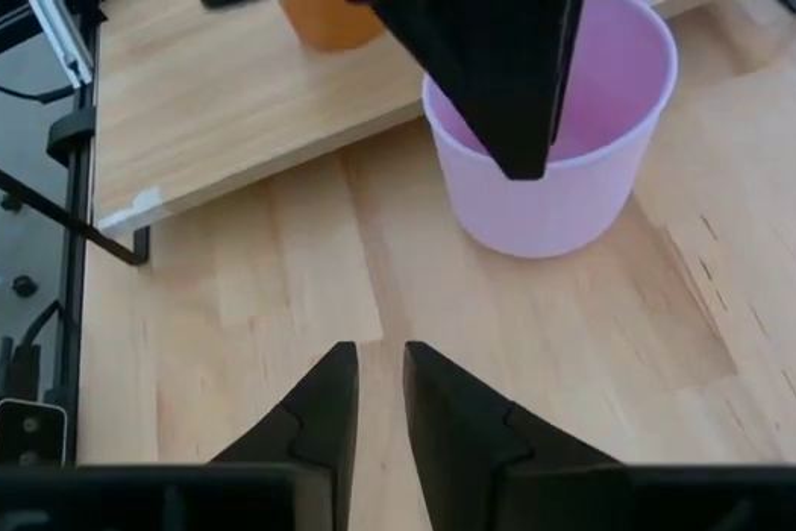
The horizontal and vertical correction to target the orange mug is one centimetre to the left and nine centimetres up.
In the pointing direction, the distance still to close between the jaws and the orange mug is twenty centimetres.
